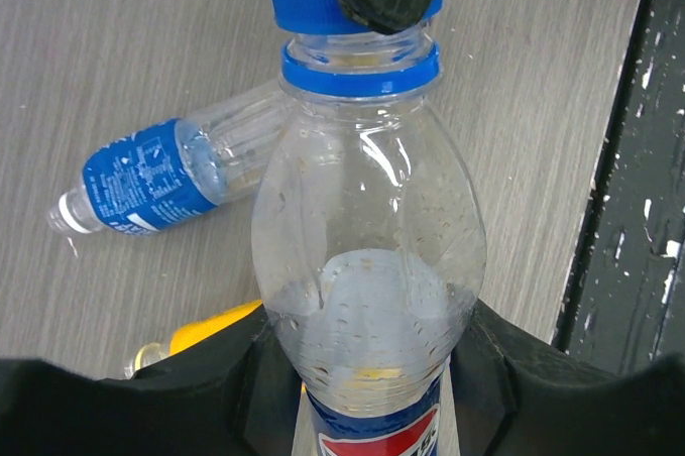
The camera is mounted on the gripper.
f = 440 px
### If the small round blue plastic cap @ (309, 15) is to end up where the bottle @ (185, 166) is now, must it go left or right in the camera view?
left

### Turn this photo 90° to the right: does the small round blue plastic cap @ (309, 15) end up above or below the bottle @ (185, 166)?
below

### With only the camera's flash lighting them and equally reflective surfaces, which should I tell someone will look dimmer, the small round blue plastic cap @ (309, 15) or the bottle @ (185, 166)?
the bottle

